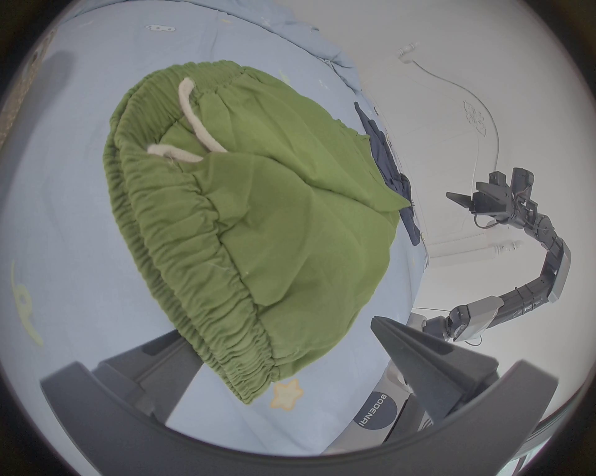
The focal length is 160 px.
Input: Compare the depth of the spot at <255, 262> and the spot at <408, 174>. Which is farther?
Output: spot at <408, 174>
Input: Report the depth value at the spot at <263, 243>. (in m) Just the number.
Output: 0.085
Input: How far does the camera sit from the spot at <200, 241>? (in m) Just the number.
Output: 0.065
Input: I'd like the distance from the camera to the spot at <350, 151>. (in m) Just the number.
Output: 0.233
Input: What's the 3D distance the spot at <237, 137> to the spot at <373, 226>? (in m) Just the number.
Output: 0.207
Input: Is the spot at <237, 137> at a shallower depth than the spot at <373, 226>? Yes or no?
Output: Yes
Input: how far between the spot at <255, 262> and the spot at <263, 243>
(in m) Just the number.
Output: 0.011
